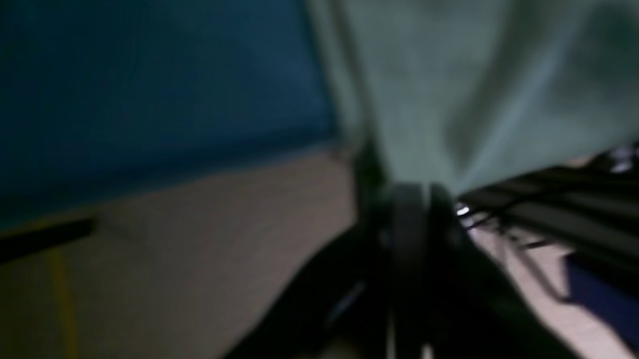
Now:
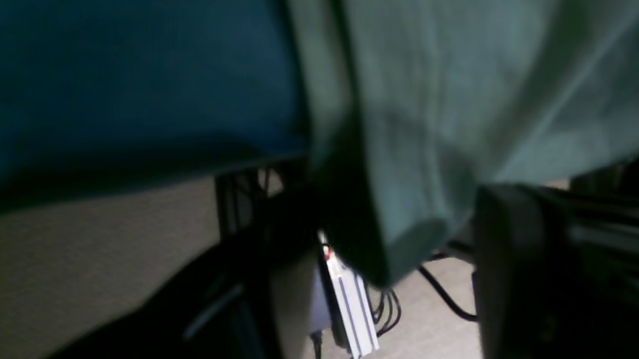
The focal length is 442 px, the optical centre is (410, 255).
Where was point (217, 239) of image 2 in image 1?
[352, 220]
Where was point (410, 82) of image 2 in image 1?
[405, 83]
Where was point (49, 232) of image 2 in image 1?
[233, 219]
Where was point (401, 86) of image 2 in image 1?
[399, 86]
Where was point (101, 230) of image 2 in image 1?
[269, 218]
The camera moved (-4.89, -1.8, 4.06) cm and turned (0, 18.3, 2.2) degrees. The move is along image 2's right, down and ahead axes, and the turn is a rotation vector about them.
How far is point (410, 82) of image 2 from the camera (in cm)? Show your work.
Match in image 1: (405, 83)
Lens distortion: small
With the camera's turn undone = (405, 83) rotated by (0, -18.3, -2.2) degrees = (251, 76)
Shift in x = 251 − 410 = -159 px
Pixels from centre = 251 − 410 = -159 px
Depth = (focal length × move right − pixels from centre × move ahead) / shift = (442 × (-4.89) − (-159) × 4.06) / (-159) = (-2161.38 − (-645.54)) / (-159) = -1515.84 / (-159) = 9.5 cm
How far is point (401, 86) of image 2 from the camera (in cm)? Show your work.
Match in image 1: (399, 86)
Lens distortion: small
With the camera's turn undone = (399, 86) rotated by (0, -18.3, -2.2) degrees = (244, 79)
Shift in x = 244 − 401 = -157 px
Pixels from centre = 244 − 410 = -166 px
Depth = (focal length × move right − pixels from centre × move ahead) / shift = (442 × (-4.89) − (-166) × 4.06) / (-157) = (-2161.38 − (-673.96)) / (-157) = -1487.42 / (-157) = 9.5 cm
